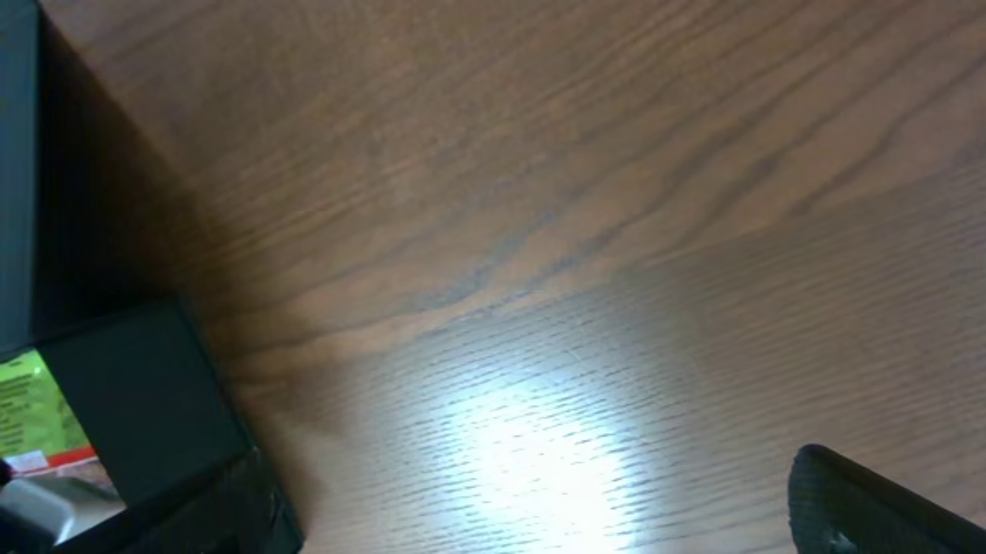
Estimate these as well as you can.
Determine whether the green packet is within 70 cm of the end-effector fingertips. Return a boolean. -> true
